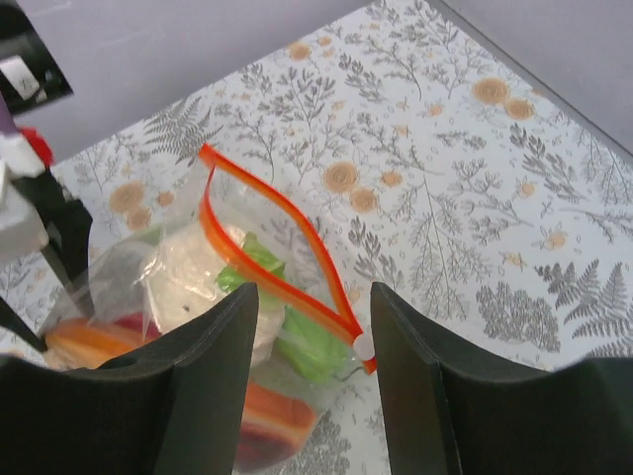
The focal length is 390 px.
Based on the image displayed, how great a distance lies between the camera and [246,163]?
465 millimetres

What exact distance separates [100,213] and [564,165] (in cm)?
52.3

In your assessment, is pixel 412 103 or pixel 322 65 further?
pixel 322 65

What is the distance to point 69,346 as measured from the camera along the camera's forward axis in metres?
0.280

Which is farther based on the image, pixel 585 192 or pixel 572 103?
pixel 572 103

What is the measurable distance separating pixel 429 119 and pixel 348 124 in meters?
0.093

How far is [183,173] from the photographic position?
477 millimetres

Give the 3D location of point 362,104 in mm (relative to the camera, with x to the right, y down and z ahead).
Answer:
(56, -167, 473)

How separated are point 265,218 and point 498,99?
296mm

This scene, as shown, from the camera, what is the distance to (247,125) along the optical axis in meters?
0.493

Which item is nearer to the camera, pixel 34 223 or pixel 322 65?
pixel 34 223

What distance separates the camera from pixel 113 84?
52.3 centimetres

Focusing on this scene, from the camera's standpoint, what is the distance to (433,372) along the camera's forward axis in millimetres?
69

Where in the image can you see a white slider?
[364, 346]

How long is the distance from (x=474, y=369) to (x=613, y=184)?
1.320 ft

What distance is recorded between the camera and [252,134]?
48.5cm

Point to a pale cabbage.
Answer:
(188, 282)

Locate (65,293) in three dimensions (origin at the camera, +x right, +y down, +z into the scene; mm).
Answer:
(-196, 40, 300)

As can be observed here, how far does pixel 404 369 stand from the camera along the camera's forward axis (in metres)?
0.092
